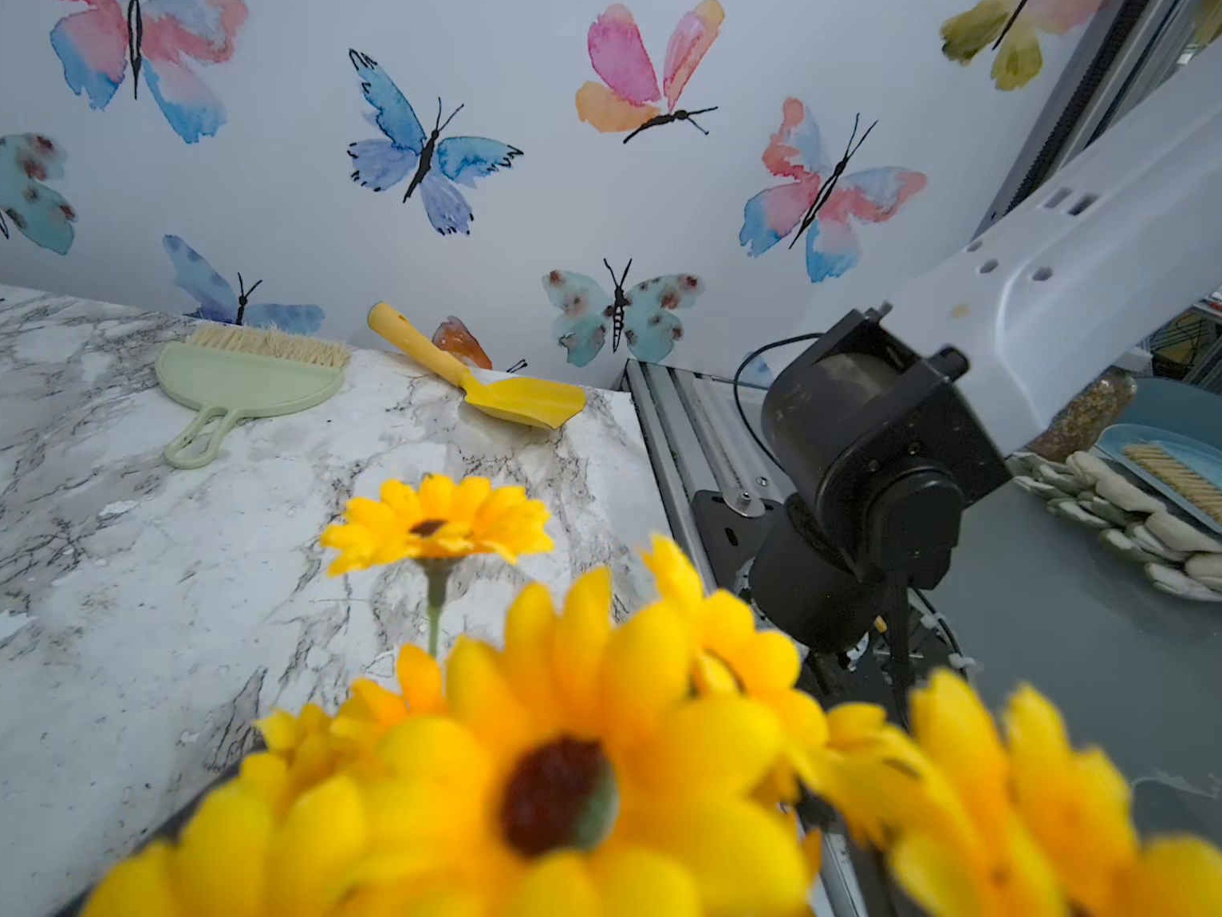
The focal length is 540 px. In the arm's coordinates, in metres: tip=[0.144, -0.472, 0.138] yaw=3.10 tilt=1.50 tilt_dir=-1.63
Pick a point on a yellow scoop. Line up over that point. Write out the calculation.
Yellow scoop: at (547, 403)
Where the gripper would land: (558, 750)
Offset right in the picture ~ 0.010 m (measured in the arm's xy plane; from this camera angle, the point appears left of the landing spot)
Offset up in the picture ~ 0.327 m
Picture right, in the arm's axes = (cos(yaw), sin(yaw)) = (cos(3.10), sin(3.10)) = (-0.999, 0.042)
Picture up, in the arm's axes = (-sin(yaw), cos(yaw)) = (-0.042, -0.999)
Move = offset right * picture right + offset up * picture up = 0.010 * (-0.999, 0.042) + 0.327 * (-0.042, -0.999) = (-0.024, -0.326) m
Target = tip + move = (0.144, -0.472) + (-0.024, -0.326) = (0.120, -0.798) m
Length of the move = sqrt((-0.024)**2 + (-0.326)**2) = 0.327 m
Already lined up (within 0.02 m)? 0.327 >= 0.02, so no
